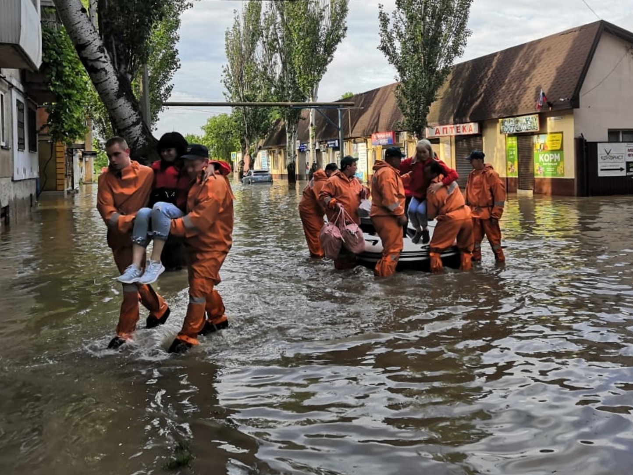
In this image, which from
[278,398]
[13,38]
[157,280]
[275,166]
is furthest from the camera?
[275,166]

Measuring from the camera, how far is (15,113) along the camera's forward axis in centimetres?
1988

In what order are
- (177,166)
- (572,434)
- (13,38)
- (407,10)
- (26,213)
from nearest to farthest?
(572,434)
(177,166)
(13,38)
(26,213)
(407,10)

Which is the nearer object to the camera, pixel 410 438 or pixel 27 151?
pixel 410 438

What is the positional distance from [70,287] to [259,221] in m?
10.2

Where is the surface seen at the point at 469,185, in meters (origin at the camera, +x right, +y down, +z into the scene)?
(2.25, -0.76, 10.81)

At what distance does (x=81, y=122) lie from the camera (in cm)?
2381

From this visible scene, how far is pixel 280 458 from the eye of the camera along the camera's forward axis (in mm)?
3699

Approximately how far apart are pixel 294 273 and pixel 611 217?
1023cm

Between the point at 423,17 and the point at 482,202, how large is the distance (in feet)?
81.0

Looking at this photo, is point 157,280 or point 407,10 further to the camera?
point 407,10

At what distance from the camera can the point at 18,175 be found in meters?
19.3

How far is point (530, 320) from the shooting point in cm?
661

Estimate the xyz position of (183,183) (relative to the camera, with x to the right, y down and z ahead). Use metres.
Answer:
(-1.13, -0.45, 6.23)

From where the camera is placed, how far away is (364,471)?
11.5 feet

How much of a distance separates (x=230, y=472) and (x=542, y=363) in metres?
2.67

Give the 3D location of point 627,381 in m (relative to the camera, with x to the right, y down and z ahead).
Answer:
(2.01, 0.94, 4.73)

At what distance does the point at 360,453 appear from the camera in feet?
12.2

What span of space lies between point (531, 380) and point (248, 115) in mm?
56437

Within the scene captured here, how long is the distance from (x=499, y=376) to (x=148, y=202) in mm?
3233

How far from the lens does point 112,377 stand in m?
5.12

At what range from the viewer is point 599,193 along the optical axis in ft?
85.7

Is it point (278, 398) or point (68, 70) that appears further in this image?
point (68, 70)
